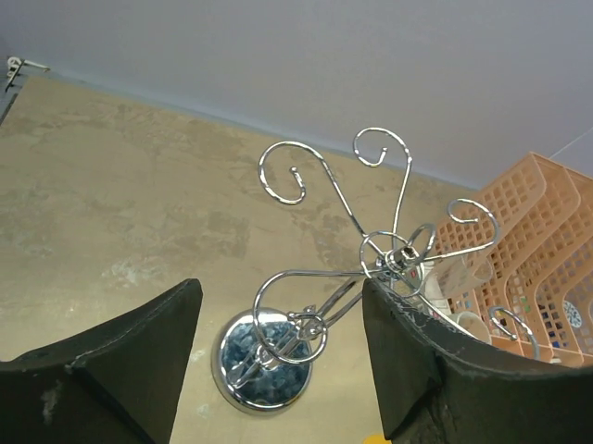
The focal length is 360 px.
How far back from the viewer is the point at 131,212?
553 mm

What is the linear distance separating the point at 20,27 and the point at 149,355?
2.403 feet

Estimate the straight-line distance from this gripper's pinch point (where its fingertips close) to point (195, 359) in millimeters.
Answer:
393

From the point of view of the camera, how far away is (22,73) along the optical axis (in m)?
0.612

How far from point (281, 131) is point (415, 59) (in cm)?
30.5

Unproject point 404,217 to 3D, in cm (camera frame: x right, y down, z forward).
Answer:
(23.1, -1.6, 80.5)

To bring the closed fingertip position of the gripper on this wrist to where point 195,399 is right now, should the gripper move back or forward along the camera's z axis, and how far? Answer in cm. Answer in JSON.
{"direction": "forward", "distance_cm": 31.0}

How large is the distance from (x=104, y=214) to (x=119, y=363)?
0.524m

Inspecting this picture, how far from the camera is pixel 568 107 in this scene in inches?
31.24

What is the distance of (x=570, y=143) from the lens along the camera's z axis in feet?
2.927

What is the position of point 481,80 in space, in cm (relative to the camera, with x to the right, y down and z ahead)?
(36.3, -29.1, 72.0)

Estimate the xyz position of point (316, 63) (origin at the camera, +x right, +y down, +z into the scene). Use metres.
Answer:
(0.028, -0.302, 0.669)

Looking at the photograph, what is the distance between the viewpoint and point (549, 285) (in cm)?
74.3

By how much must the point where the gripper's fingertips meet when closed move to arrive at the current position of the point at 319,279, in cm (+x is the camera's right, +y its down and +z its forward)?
(3.9, 7.0, 48.0)

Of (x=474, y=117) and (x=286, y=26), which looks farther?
(x=474, y=117)

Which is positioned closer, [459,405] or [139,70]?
[459,405]

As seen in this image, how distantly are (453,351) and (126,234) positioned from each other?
543mm

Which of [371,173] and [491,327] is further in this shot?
[371,173]

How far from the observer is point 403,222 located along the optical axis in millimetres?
797

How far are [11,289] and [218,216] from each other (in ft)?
0.959

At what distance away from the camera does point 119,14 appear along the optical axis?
1.883 ft

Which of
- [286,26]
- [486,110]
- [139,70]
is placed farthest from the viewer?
[486,110]

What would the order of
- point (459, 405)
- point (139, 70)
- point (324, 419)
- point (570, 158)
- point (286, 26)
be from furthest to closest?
1. point (570, 158)
2. point (139, 70)
3. point (286, 26)
4. point (324, 419)
5. point (459, 405)

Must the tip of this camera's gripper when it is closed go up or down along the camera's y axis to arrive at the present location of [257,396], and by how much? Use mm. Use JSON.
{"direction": "down", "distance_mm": 200}

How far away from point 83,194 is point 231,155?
263mm

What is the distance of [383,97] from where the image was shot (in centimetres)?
74.3

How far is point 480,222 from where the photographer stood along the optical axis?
0.664m
